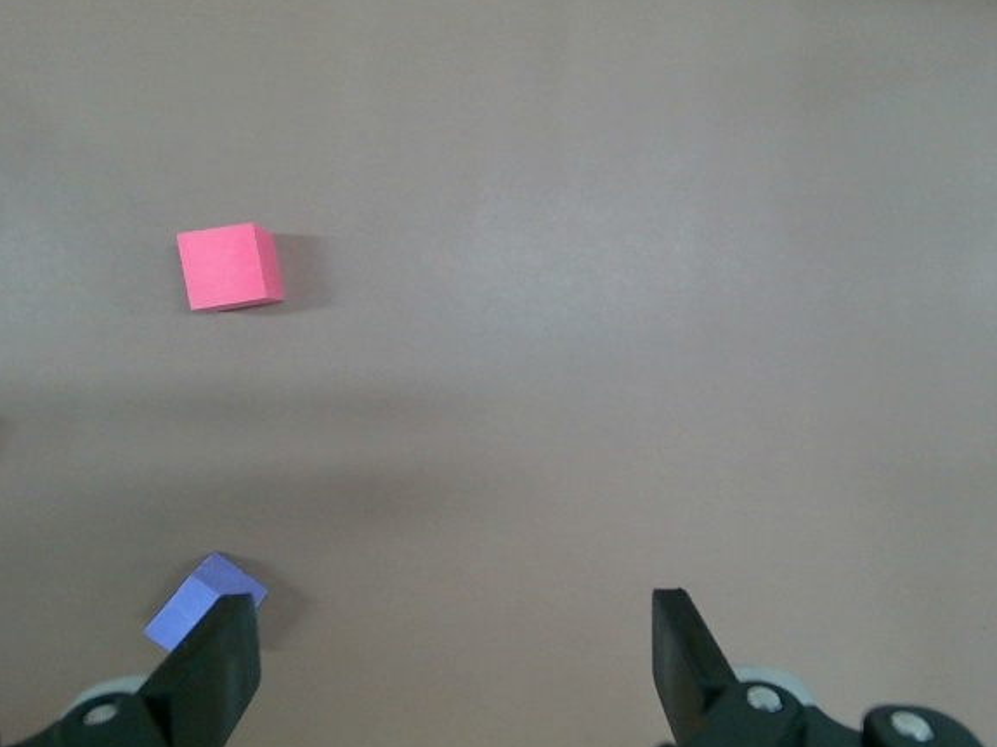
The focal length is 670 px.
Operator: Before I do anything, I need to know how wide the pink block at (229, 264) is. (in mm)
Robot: Looks like 70 millimetres.
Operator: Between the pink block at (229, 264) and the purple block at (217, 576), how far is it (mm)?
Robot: My estimate is 256 millimetres.
